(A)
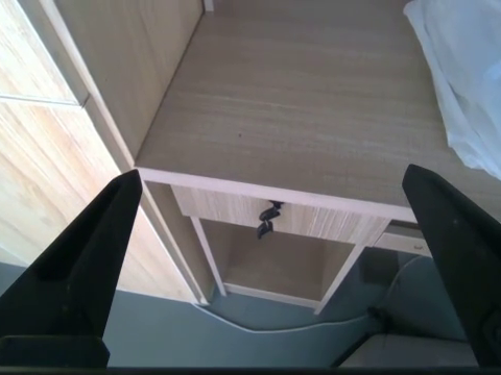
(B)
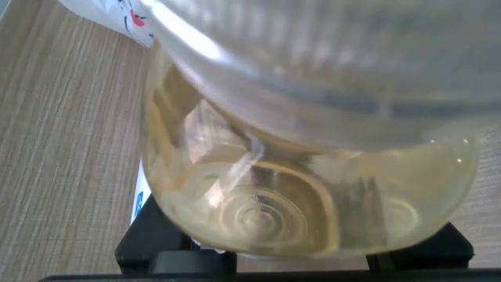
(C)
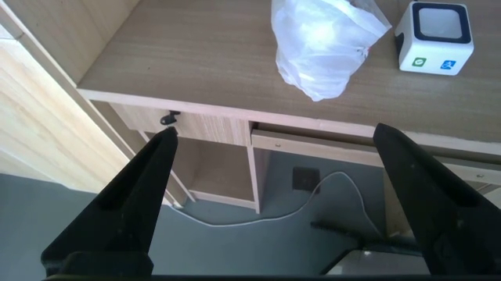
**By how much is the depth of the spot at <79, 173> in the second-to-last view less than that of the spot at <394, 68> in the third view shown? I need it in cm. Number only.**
24.8

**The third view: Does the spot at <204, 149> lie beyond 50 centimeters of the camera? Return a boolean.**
true

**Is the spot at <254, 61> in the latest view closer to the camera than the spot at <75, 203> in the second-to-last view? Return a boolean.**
false

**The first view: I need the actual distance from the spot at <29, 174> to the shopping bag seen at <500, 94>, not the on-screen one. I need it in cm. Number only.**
52.0

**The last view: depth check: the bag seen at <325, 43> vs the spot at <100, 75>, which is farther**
spot at <100, 75>

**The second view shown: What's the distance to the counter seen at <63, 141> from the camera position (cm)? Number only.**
19.9

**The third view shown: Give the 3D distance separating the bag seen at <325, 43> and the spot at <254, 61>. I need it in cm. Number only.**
16.5

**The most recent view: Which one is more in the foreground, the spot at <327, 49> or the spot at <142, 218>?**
spot at <142, 218>

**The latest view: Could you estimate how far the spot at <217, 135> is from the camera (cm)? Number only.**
52.2

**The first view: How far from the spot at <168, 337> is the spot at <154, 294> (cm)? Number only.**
14.4

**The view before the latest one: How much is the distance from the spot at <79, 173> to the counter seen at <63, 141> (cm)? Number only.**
2.9

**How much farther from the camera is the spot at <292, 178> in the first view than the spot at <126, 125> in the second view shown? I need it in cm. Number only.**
15.1

